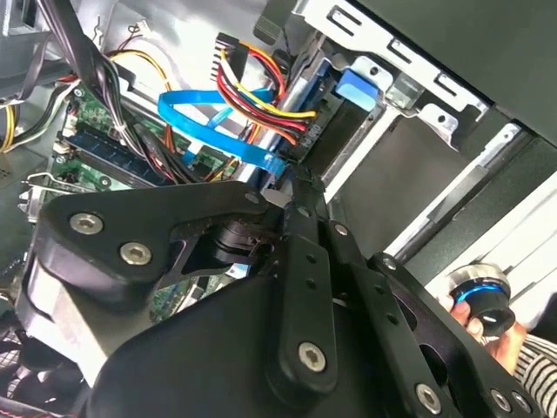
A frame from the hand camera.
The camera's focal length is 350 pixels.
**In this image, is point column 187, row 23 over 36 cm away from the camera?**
no

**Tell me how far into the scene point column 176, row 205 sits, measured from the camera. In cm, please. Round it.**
around 9 cm

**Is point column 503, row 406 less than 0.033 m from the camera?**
no

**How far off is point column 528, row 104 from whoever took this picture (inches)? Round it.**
around 5 in

